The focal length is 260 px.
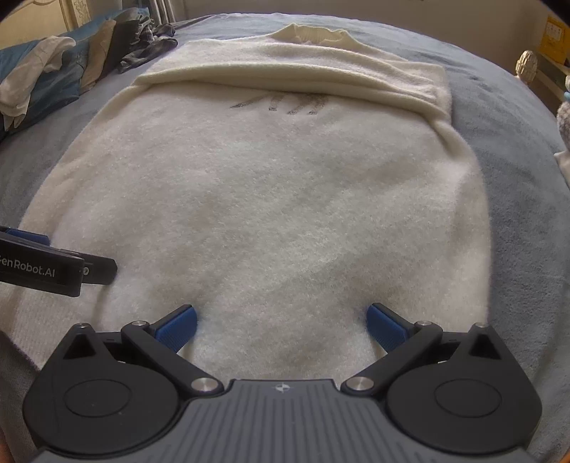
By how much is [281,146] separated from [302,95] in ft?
0.32

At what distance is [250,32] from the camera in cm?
46.8

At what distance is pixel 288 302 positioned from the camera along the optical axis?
0.495 ft

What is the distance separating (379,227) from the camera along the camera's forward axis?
0.569 ft

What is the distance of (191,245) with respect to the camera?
0.17 meters

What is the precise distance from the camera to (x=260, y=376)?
131 millimetres

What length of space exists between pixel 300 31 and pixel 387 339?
0.53 meters

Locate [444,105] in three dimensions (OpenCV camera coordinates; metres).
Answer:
(0.196, -0.170, 0.246)

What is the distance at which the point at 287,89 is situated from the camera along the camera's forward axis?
0.882 feet

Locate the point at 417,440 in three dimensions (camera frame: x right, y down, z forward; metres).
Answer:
(0.026, 0.038, 0.037)

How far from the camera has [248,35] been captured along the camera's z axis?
17.61 inches

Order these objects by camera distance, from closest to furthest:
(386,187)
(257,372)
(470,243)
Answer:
(257,372)
(470,243)
(386,187)

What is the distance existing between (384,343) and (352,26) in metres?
0.78

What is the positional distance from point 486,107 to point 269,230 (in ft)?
1.42

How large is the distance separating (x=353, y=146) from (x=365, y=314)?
5.58 inches

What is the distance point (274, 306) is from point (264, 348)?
0.081ft

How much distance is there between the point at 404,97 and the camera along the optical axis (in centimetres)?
23.9

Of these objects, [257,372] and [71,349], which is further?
[257,372]

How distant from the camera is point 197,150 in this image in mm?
217

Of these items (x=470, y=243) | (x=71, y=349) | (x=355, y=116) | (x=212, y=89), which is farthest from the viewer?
(x=212, y=89)

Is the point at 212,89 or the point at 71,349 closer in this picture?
the point at 71,349

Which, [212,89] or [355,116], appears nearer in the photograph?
[355,116]

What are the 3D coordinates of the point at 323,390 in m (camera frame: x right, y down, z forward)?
(0.010, 0.034, 0.056)
